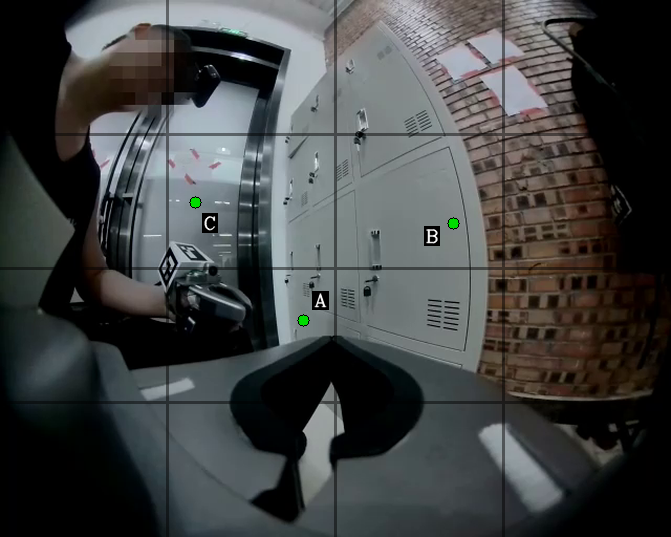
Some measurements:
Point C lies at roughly 80.6 cm from the camera.
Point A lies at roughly 78.1 cm from the camera.
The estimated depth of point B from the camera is 27.4 cm.
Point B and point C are 131.6 cm apart.
